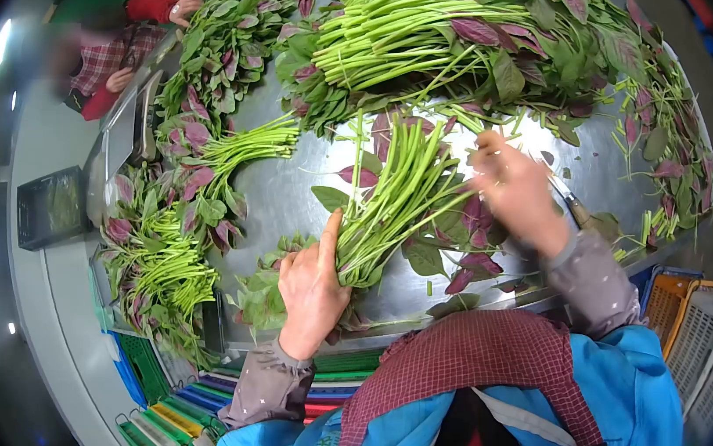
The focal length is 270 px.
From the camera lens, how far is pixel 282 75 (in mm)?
393

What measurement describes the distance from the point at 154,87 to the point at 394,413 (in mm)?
1002

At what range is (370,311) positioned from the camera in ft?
1.559

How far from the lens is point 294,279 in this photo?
0.297 meters

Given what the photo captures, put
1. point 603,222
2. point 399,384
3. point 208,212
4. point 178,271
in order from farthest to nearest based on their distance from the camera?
point 178,271 → point 208,212 → point 603,222 → point 399,384

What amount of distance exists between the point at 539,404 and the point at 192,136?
2.374 feet

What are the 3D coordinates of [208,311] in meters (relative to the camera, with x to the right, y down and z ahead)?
(-0.451, 0.269, 0.702)

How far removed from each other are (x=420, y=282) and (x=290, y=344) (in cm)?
24.3

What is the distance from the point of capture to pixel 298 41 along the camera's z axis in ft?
1.201

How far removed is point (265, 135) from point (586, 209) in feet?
1.958

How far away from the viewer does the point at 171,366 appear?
1.288m

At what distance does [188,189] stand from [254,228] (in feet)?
0.595

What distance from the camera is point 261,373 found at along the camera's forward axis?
0.252 m

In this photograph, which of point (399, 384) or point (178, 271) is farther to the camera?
point (178, 271)

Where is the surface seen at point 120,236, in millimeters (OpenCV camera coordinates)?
(-642, 35, 519)

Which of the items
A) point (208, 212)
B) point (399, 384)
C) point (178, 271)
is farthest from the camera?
point (178, 271)

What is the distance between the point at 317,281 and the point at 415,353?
0.138 m

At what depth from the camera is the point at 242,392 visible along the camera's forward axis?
252 millimetres

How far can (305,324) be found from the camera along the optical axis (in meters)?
0.281

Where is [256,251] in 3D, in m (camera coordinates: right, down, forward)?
(-0.215, 0.061, 0.550)

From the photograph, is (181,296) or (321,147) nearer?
(321,147)

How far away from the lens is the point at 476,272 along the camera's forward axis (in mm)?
393

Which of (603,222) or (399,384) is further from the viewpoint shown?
(603,222)
